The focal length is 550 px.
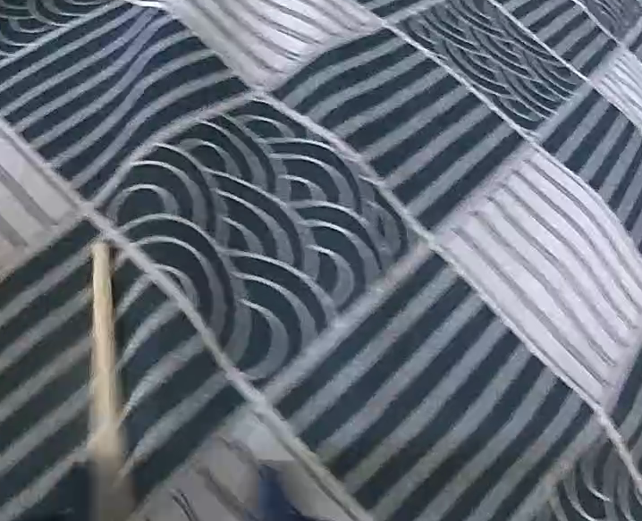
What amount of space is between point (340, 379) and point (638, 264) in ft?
0.45

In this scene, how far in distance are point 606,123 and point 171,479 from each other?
233 mm

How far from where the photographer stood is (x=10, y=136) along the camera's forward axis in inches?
5.97

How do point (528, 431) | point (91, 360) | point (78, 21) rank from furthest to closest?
1. point (78, 21)
2. point (528, 431)
3. point (91, 360)

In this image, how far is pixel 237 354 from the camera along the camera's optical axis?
136mm

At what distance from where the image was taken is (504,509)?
13.5 centimetres

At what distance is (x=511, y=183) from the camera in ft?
0.62

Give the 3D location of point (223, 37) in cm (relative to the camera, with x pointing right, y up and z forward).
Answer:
(-3.1, 8.3, 18.9)

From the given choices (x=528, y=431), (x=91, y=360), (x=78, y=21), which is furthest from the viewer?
(x=78, y=21)

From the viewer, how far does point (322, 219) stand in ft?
0.53

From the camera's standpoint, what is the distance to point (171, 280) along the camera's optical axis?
0.462 feet

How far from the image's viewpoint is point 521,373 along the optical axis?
0.15m

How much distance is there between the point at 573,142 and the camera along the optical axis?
0.693 ft

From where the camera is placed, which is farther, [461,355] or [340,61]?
[340,61]

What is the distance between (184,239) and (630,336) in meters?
0.15

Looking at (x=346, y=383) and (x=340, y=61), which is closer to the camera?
(x=346, y=383)

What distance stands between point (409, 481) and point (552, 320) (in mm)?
72

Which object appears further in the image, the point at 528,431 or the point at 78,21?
the point at 78,21

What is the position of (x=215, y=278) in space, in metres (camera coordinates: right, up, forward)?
(-0.028, -0.005, 0.144)

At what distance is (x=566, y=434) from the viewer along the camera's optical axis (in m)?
0.15

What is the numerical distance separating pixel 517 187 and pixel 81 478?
167mm

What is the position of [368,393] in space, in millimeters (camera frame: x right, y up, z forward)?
(13, -34, 140)

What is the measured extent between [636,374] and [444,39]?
149 mm
